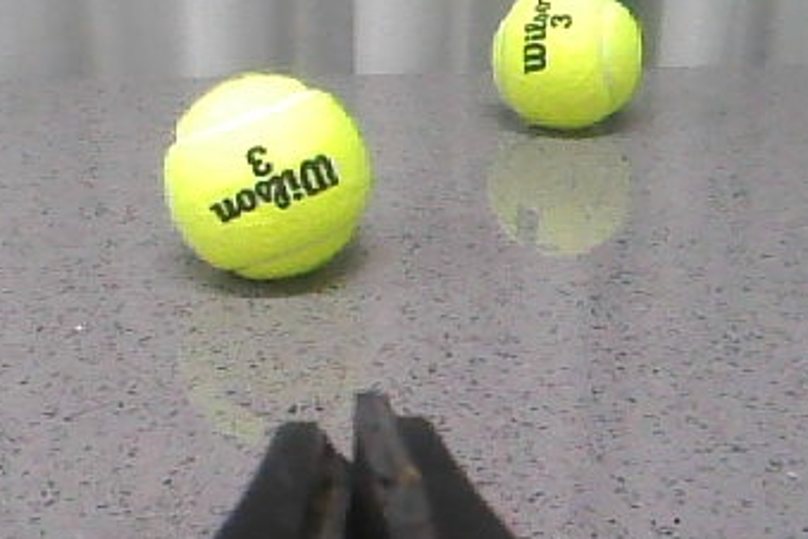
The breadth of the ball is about 6.7 cm.
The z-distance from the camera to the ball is 36.5 cm.
